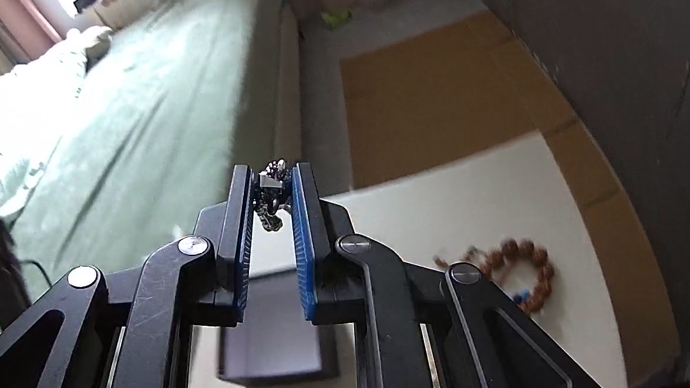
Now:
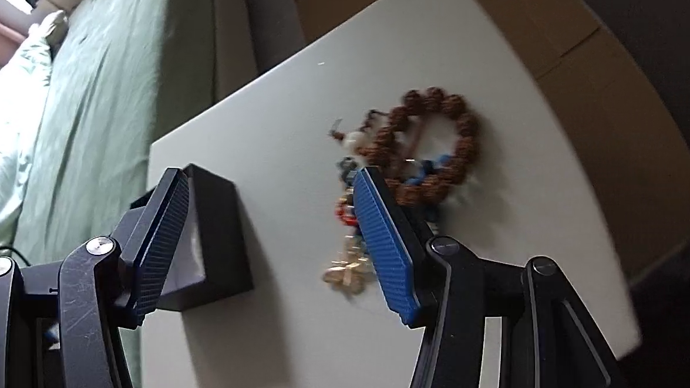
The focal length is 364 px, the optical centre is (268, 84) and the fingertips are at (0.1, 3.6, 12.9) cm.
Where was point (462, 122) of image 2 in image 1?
[544, 269]
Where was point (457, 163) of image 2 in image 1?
[537, 299]
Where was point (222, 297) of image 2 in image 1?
[306, 381]
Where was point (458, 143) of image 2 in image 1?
[537, 284]
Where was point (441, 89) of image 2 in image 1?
[532, 242]
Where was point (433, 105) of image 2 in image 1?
[524, 253]
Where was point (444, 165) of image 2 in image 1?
[529, 299]
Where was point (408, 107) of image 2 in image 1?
[504, 252]
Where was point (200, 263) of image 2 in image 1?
[316, 354]
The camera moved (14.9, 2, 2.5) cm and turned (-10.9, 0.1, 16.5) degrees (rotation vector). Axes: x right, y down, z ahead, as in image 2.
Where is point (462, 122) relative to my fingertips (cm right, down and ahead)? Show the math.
In image 1: (544, 269)
Lens distortion: too large to triangulate
Depth ≈ 21.6 cm
Right of the camera ≈ 12.9 cm
Down from the camera ≈ 2.5 cm
From the fingertips = (right, down, depth) - fingertips = (12.9, 2.5, 21.6) - (0.1, 3.6, 12.9) = (12.8, -1.1, 8.7) cm
Would the fingertips close on that exact spot? no
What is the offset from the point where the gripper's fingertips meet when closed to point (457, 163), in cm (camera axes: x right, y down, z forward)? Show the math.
In image 1: (537, 299)
Lens distortion: too large to triangulate
Depth ≈ 20.2 cm
Right of the camera ≈ 11.8 cm
Down from the camera ≈ 5.0 cm
From the fingertips = (right, down, depth) - fingertips = (11.8, 5.0, 20.2) - (0.1, 3.6, 12.9) = (11.7, 1.4, 7.3) cm
Would the fingertips close on that exact spot? no
